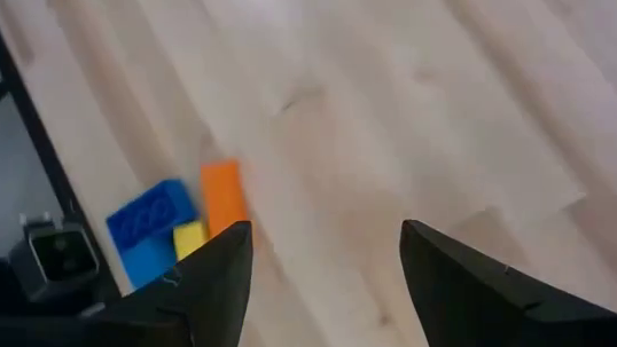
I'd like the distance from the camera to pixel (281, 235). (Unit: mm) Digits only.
259
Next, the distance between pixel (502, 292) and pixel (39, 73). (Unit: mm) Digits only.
401
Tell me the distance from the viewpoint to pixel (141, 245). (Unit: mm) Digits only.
258
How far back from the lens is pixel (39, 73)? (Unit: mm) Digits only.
331
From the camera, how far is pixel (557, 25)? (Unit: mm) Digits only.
210
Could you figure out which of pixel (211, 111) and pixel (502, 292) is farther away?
pixel (211, 111)
